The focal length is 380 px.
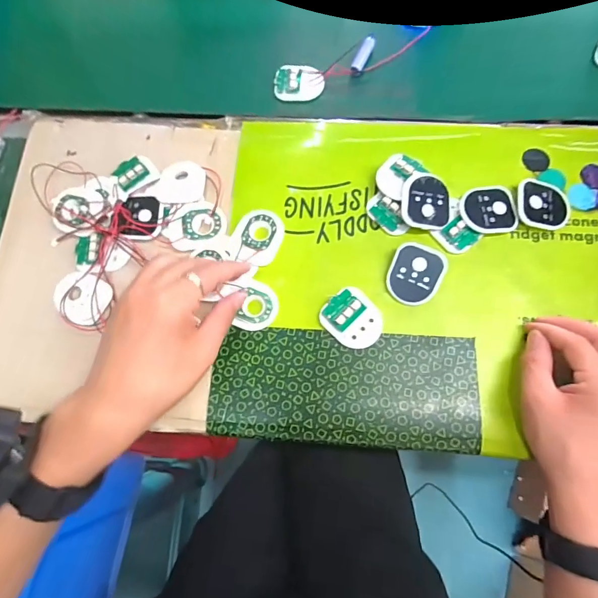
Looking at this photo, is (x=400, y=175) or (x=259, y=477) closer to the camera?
(x=400, y=175)

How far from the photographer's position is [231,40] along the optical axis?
37.43 inches

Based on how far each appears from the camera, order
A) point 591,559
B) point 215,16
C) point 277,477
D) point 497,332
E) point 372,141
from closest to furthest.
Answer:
point 591,559
point 497,332
point 372,141
point 277,477
point 215,16

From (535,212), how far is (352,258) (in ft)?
0.616

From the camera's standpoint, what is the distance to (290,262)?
38.9 cm

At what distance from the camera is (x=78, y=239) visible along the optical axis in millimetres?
403

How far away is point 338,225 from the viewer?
40.0cm

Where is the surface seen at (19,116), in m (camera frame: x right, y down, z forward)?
(-0.330, -0.216, 0.451)

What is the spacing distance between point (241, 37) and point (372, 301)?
2.984ft

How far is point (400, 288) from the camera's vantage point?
14.69 inches

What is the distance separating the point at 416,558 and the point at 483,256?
336 millimetres

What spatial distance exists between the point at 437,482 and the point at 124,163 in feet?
3.297

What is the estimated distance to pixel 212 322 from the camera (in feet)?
0.948

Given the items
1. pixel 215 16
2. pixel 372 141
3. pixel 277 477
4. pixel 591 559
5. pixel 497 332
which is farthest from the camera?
pixel 215 16

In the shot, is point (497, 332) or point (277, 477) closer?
point (497, 332)

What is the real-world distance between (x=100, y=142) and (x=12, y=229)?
13.6cm

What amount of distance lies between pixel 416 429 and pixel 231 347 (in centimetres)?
18.6

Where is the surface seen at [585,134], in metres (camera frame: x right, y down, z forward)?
(0.315, -0.181, 0.421)

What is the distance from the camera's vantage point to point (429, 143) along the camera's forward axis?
1.379 feet

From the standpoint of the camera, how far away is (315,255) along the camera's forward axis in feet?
1.286

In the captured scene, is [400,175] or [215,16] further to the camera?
[215,16]

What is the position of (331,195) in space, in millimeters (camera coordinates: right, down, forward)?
(34, -111, 409)

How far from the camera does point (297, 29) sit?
100.0 cm
